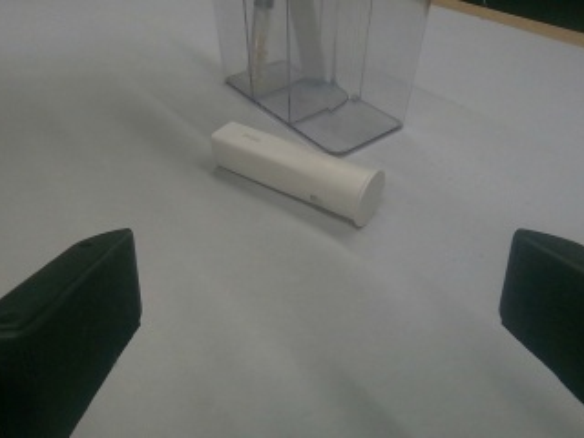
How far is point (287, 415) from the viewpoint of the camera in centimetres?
12.4

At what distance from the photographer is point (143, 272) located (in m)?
0.163

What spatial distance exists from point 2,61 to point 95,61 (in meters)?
0.079

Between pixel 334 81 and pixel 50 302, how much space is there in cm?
16.7

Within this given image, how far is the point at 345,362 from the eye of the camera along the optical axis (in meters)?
0.137

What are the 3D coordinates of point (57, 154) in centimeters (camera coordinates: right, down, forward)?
(-13.6, -3.7, 22.3)

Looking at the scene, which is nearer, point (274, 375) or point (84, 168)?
point (274, 375)

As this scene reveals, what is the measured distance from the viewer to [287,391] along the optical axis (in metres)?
0.130

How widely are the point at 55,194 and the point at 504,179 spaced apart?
233 mm

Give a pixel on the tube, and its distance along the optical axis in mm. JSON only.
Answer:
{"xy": [298, 172], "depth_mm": 182}

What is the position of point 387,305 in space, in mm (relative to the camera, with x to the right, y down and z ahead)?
(37, 33, 154)

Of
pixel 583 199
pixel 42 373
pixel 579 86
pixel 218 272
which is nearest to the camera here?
pixel 42 373

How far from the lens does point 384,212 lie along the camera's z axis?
19.2 centimetres

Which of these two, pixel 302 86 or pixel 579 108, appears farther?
pixel 579 108

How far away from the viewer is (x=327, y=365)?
13.6cm

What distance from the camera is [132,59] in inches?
12.64

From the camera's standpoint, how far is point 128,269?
78 millimetres

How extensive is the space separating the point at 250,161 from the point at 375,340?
101 millimetres
